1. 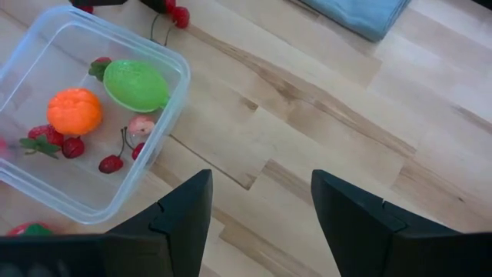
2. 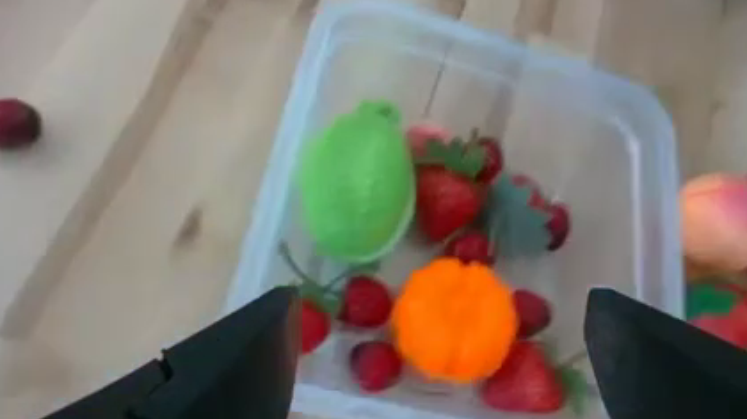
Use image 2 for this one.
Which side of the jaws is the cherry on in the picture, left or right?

left

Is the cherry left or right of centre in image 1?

left

